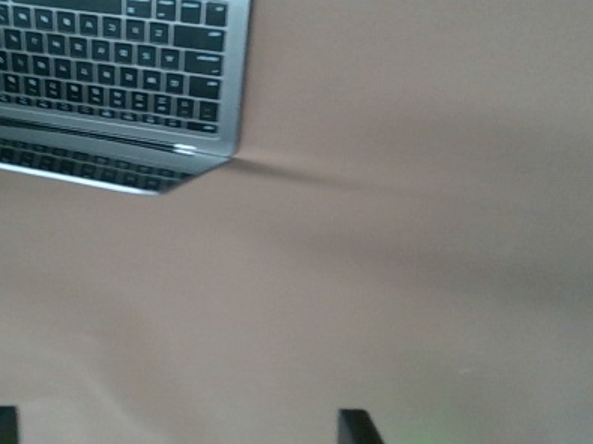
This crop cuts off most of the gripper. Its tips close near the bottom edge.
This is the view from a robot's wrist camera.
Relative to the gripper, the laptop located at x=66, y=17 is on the left.
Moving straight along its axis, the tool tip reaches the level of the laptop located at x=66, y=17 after 12 inches.
